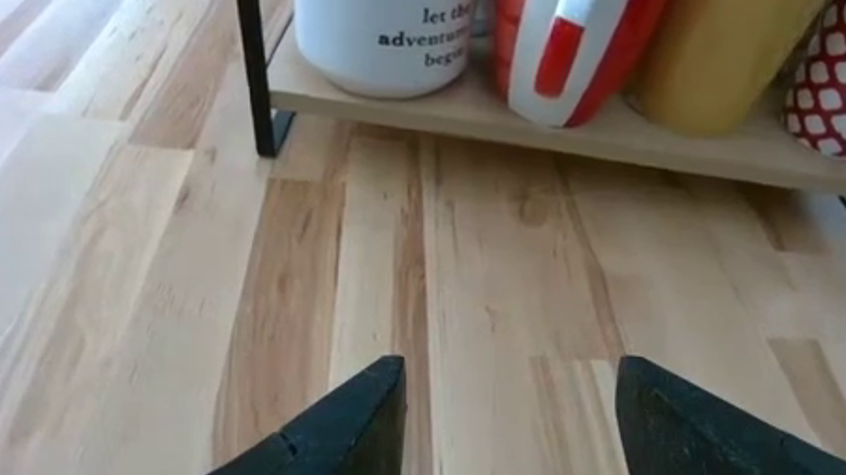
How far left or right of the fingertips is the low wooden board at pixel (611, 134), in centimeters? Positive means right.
7.6

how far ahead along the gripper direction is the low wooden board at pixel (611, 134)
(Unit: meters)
0.269

